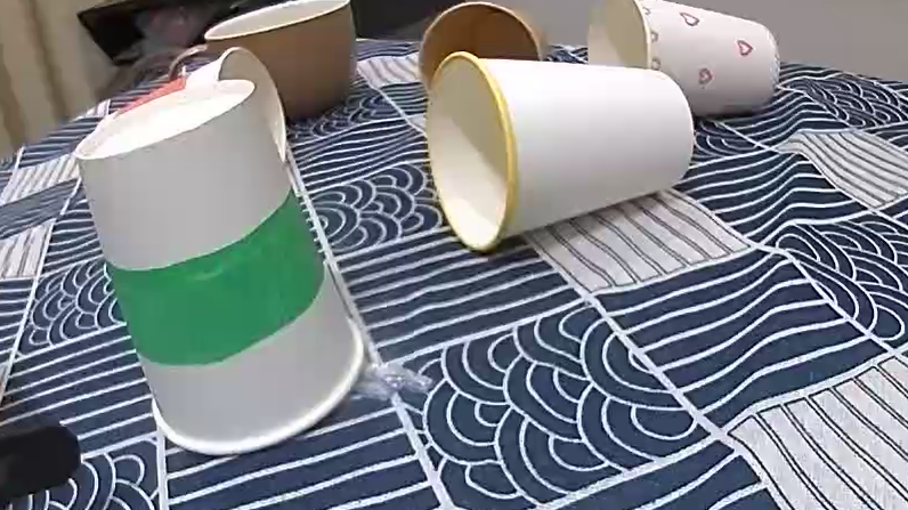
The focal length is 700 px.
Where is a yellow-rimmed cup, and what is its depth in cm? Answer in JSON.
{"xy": [530, 143], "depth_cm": 23.0}
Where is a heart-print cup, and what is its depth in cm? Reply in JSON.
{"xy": [721, 61], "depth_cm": 33.3}
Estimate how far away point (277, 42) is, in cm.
38.4
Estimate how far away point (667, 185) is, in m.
0.28
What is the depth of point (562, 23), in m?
1.04
